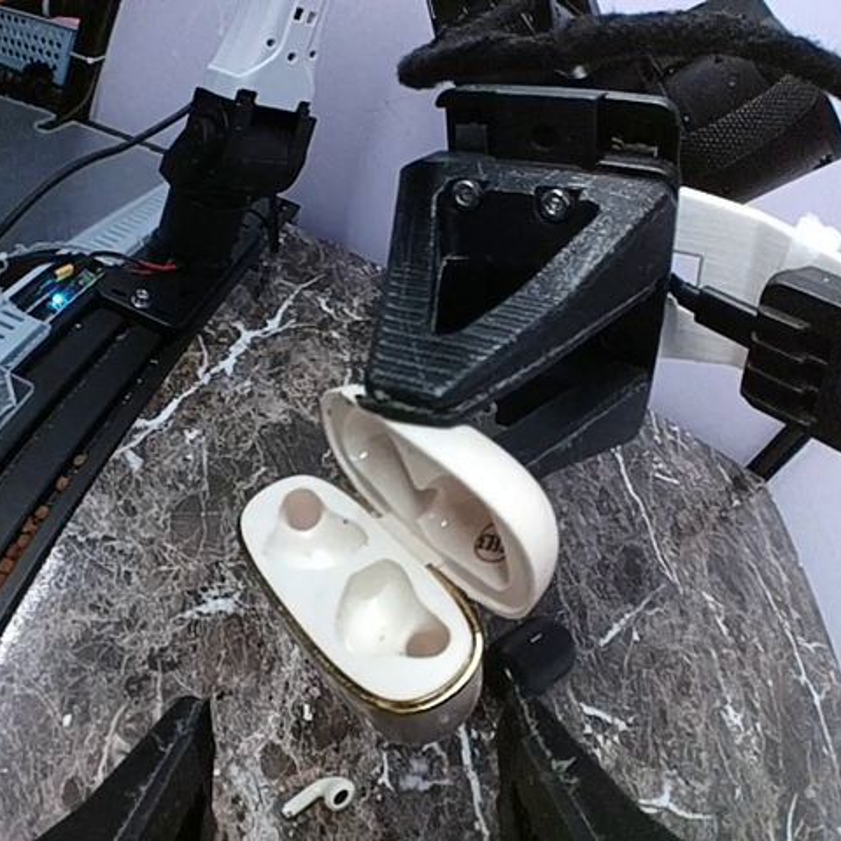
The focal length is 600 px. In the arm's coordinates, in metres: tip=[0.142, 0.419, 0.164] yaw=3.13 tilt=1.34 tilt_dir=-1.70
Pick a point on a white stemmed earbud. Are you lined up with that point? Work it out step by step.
White stemmed earbud: pixel (333, 789)
Where the gripper would land if lowered straight down: (356, 727)
Offset right in the image ≈ 0.058 m (measured in the arm's xy plane; from this camera angle, the point appears left of the landing spot)
Offset up in the image ≈ 0.030 m (measured in the arm's xy plane; from this camera angle, the point appears below the landing spot)
Image right, in the arm's axes = (cos(yaw), sin(yaw)) = (cos(3.13), sin(3.13)) = (-1.000, 0.012)
Image up, in the arm's axes = (-sin(yaw), cos(yaw)) = (-0.012, -1.000)
Move = offset right × image right + offset up × image up = 0.058 × (-1.000, 0.012) + 0.030 × (-0.012, -1.000) = (-0.058, -0.029) m
New position = tip + move = (0.142, 0.419) + (-0.058, -0.029) = (0.084, 0.390) m
Distance to move = √((-0.058)² + (-0.029)²) = 0.065 m
Lined up (within 0.02 m)? 0.065 ≥ 0.02, so no
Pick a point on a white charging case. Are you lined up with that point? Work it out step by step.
White charging case: pixel (368, 587)
Where the gripper would land if lowered straight down: (356, 727)
Offset right in the image ≈ -0.007 m
Offset up in the image ≈ 0.016 m
Image right, in the arm's axes = (cos(yaw), sin(yaw)) = (cos(3.13), sin(3.13)) = (-1.000, 0.012)
Image up, in the arm's axes = (-sin(yaw), cos(yaw)) = (-0.012, -1.000)
Move = offset right × image right + offset up × image up = -0.007 × (-1.000, 0.012) + 0.016 × (-0.012, -1.000) = (0.007, -0.016) m
New position = tip + move = (0.142, 0.419) + (0.007, -0.016) = (0.149, 0.403) m
Distance to move = √(0.007² + (-0.016)²) = 0.017 m
Lined up (within 0.02 m)? 0.017 < 0.02, so yes
